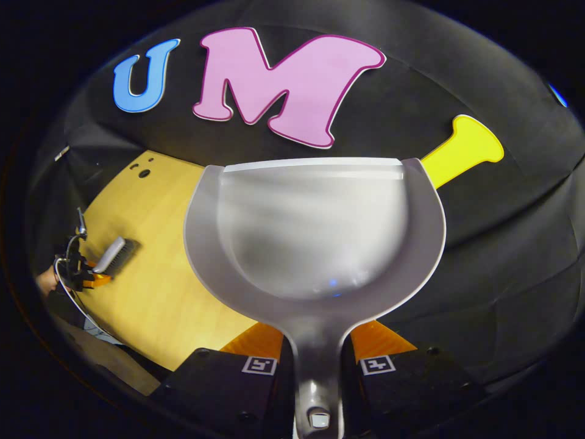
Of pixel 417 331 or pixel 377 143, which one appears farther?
pixel 417 331

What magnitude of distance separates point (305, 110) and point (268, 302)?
15.05 inches

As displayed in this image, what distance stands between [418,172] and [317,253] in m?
0.132

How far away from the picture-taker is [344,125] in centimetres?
34.9

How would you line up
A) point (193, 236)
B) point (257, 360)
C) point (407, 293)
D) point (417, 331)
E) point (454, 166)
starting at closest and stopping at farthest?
point (257, 360) < point (407, 293) < point (193, 236) < point (454, 166) < point (417, 331)

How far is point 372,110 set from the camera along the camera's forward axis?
298mm

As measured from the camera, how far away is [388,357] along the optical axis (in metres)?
0.059

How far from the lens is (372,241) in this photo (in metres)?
0.159

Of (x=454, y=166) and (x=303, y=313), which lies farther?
(x=454, y=166)

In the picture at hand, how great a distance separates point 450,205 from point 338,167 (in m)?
0.483

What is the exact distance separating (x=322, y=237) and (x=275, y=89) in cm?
34.3

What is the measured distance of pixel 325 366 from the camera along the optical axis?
0.238 feet

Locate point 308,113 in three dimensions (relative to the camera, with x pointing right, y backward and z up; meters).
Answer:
(0.027, -0.343, 0.245)

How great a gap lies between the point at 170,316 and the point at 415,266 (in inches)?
22.22

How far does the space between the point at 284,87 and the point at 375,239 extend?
351mm

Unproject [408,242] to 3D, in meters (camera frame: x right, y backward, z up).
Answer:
(0.100, -0.146, -0.023)

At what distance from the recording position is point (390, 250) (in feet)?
0.496

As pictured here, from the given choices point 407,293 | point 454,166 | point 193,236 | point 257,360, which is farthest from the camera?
point 454,166

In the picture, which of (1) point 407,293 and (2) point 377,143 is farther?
(2) point 377,143

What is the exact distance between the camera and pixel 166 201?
556mm

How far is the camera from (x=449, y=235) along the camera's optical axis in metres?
0.542

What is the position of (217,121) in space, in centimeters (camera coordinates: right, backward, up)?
(-19.9, -41.3, 28.1)

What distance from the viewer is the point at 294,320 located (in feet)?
0.361
